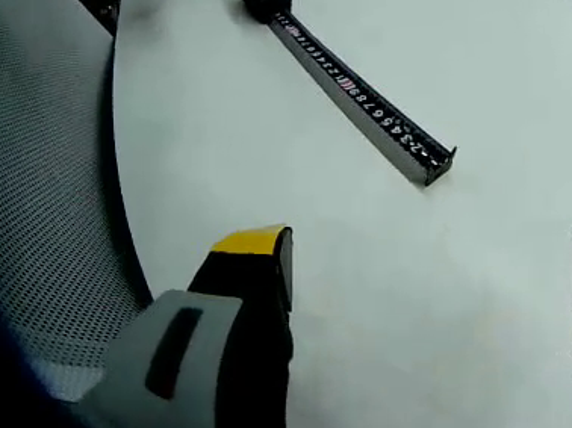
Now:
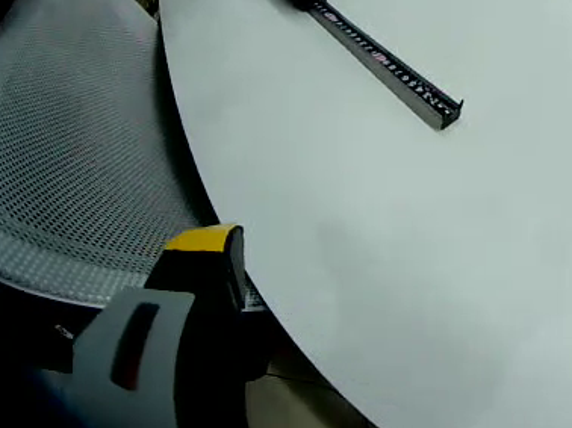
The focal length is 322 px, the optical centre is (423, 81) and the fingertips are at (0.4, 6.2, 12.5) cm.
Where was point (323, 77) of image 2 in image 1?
[275, 110]
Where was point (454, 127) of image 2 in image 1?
[442, 183]
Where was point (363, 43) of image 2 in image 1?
[328, 64]
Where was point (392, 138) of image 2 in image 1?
[358, 197]
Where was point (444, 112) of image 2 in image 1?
[429, 163]
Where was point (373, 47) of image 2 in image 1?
[339, 70]
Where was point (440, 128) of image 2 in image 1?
[423, 184]
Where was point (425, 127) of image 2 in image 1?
[404, 181]
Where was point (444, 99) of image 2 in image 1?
[430, 144]
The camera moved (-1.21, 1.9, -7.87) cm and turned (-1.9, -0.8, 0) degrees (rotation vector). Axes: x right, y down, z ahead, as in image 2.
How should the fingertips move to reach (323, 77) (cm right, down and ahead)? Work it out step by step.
Same point in image 1: (275, 110)
Lens distortion: too large to triangulate
Depth by eye: about 32.1 cm
Right of the camera: about -10.4 cm
Down from the camera: about -0.3 cm
From the fingertips = (right, down, depth) - fingertips = (-10.4, -0.3, 32.1) - (0.4, 6.2, 12.5) = (-10.8, -6.5, 19.6) cm
Would the fingertips close on that exact spot? no
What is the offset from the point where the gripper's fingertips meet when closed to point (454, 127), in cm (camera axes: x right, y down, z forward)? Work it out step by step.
Same point in image 1: (442, 183)
Lens distortion: small
Corrected for the turn = (442, 183) rotated by (1.9, 0.8, 0) degrees = (446, 171)
Shift in y = 171 - 127 = 44 px
Pixels from centre = 171 - 81 = 90 px
Depth = (focal length * move down - pixels from centre * move ahead) / shift = (322 * 1.9 - 90 * (-7.87)) / 44 = (611.8 - (-708.3)) / 44 = 1320.1 / 44 = 30.0 cm
Right of the camera = (x - centre x) * depth / focal length = (454 - 423) * 30.0 / 322 = 2.9 cm
Down from the camera = (y - centre y) * depth / focal length = (127 - 81) * 30.0 / 322 = 4.3 cm
From the fingertips = (right, down, depth) - fingertips = (2.9, 4.3, 30.0) - (0.4, 6.2, 12.5) = (2.5, -1.9, 17.5) cm
Would the fingertips close on that exact spot? no
